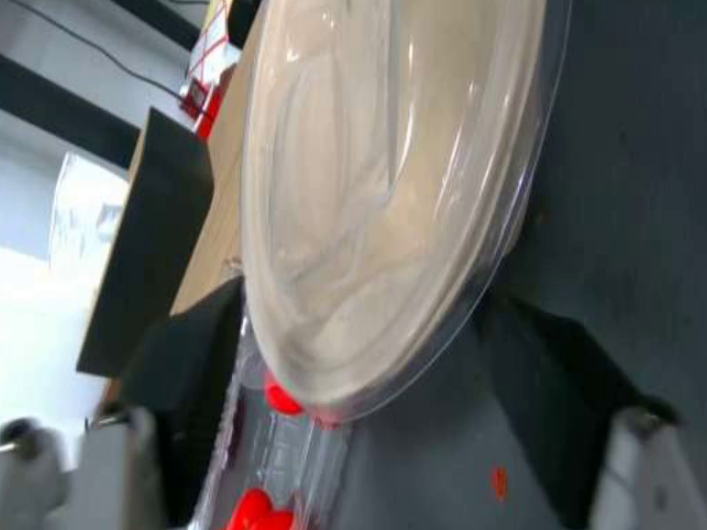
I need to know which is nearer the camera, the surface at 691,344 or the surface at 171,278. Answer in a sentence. Of the surface at 691,344 and the surface at 171,278, the shallower in depth is the surface at 691,344.
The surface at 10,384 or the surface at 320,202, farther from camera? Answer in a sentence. Of the surface at 10,384 and the surface at 320,202, the more distant from the viewpoint is the surface at 10,384.
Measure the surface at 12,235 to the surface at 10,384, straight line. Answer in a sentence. The distance of the surface at 12,235 from the surface at 10,384 is about 6.0 in.
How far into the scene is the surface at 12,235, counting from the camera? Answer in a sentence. Judging by eye, the surface at 12,235 is 21.1 in from the camera.
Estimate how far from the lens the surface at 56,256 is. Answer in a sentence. The estimated depth of the surface at 56,256 from the camera is 18.7 in.
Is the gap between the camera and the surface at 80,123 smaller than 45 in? Yes.
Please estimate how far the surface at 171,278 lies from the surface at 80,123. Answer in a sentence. Measured in 3D, the distance from the surface at 171,278 to the surface at 80,123 is 10.4 in.
